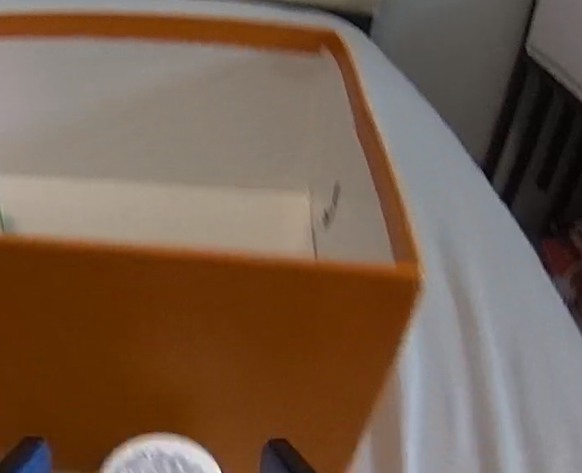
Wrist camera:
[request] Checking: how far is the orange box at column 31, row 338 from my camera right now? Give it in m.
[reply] I'd estimate 0.178m.
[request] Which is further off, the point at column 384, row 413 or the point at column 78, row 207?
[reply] I'd go with the point at column 78, row 207.
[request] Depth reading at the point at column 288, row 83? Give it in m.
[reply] Roughly 0.356m.
